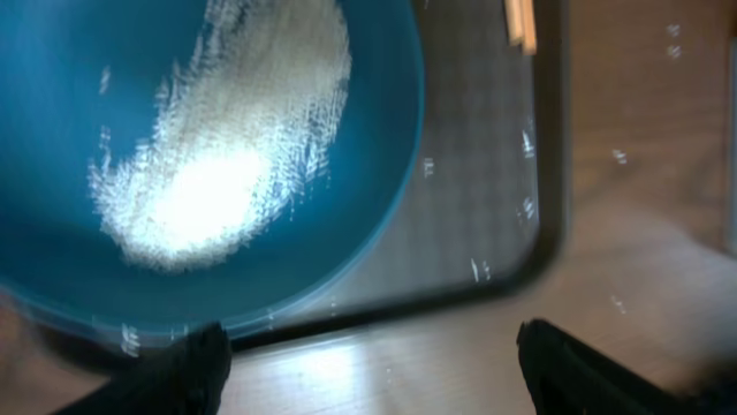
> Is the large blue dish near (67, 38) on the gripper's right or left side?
Confirmed: left.
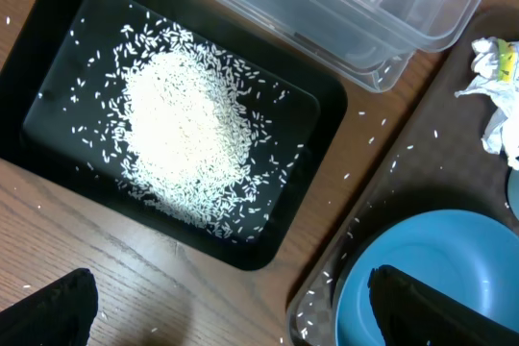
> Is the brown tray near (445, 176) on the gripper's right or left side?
Confirmed: right.
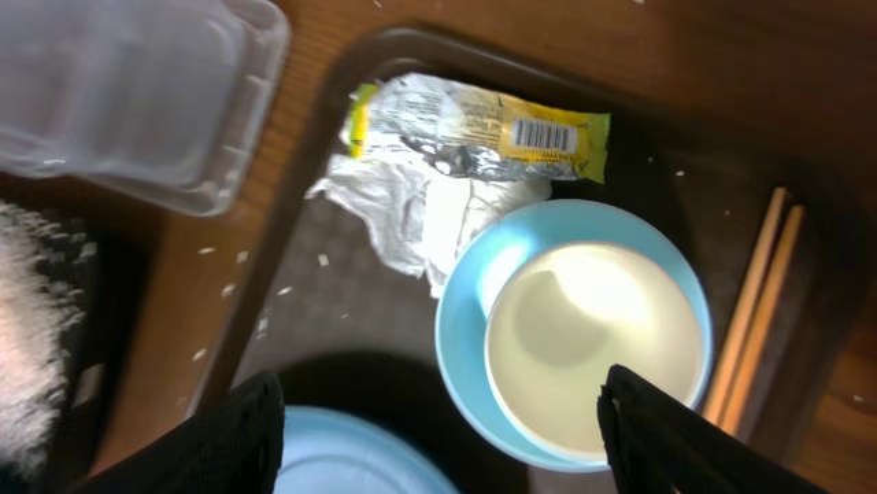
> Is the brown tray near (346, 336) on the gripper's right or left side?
Confirmed: left.
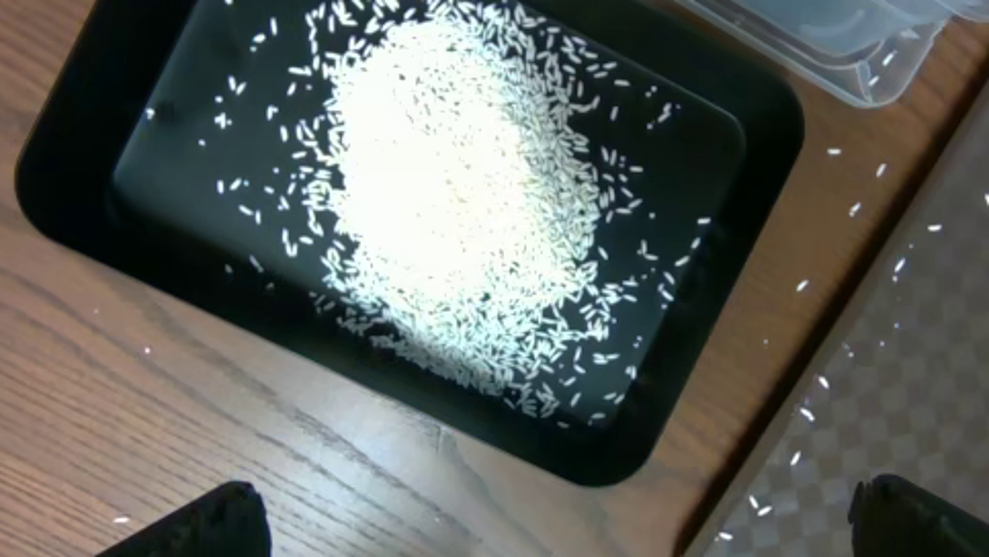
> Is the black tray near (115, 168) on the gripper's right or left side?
Confirmed: left.
